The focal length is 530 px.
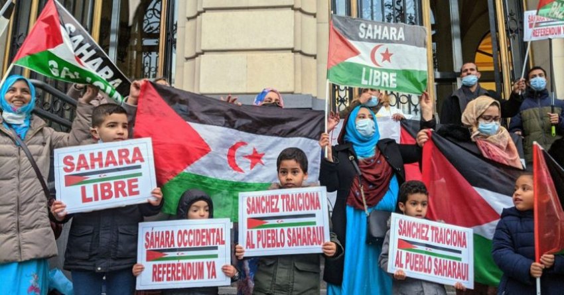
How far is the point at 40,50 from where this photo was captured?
423 cm

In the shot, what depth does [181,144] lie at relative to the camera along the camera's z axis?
435 cm

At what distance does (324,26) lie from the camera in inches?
321

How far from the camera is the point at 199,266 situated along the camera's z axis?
366 cm

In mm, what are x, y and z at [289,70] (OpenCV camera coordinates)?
(108, -1088, 7449)

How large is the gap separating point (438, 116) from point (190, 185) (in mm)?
6388

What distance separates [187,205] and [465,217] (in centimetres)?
224

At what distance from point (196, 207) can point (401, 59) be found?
2.16 meters

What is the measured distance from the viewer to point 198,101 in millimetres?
4586

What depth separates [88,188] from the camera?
3.62 m

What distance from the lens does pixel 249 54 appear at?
24.8 feet

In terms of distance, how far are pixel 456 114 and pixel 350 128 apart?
252 cm

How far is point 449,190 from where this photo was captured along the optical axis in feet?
14.3

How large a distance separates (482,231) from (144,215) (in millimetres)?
2659

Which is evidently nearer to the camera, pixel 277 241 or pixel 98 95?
pixel 277 241

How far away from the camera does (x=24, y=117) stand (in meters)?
3.87

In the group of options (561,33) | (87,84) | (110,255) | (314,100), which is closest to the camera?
(110,255)

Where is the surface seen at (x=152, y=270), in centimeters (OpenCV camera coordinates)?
(-90, 85, 364)

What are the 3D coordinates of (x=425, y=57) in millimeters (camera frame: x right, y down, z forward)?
(1270, -798, 4660)

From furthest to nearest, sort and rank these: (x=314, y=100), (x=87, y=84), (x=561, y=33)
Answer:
1. (x=314, y=100)
2. (x=561, y=33)
3. (x=87, y=84)

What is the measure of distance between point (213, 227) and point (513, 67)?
22.8 feet

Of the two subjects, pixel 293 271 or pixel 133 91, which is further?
pixel 133 91

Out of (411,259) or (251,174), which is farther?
(251,174)
